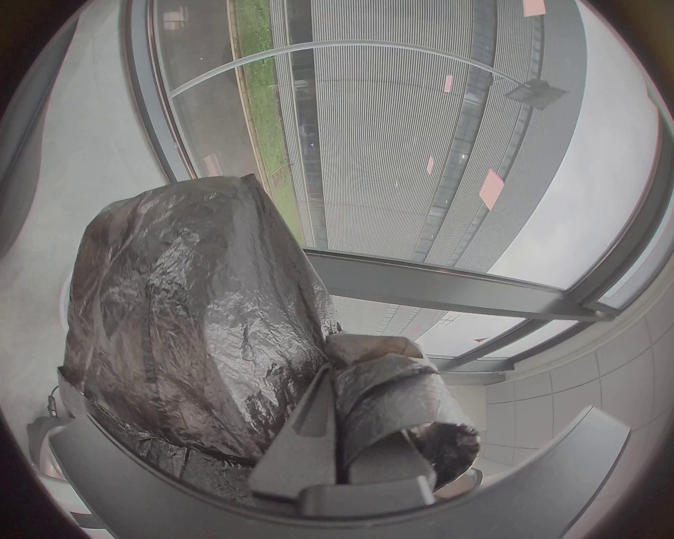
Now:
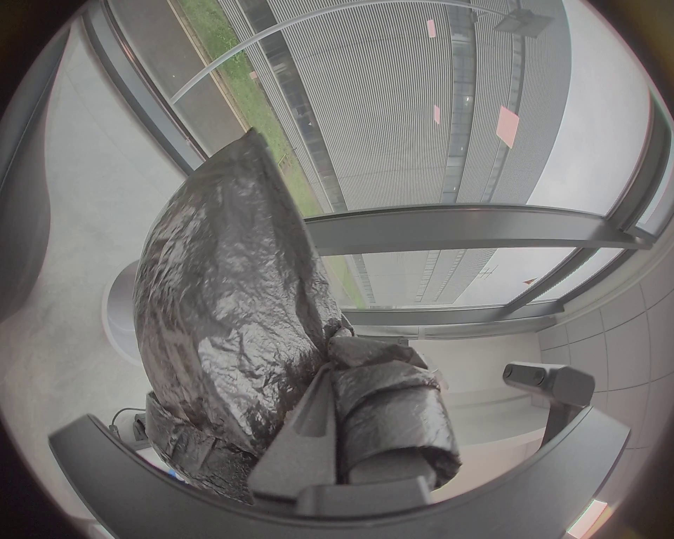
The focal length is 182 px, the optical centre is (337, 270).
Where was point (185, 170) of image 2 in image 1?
[167, 173]
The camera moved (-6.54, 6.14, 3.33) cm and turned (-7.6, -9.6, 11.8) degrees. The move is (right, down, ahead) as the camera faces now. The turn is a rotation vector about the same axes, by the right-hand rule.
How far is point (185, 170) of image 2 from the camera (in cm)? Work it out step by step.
Match in image 1: (167, 173)
Lens distortion: too large to triangulate
Depth: about 45.9 cm
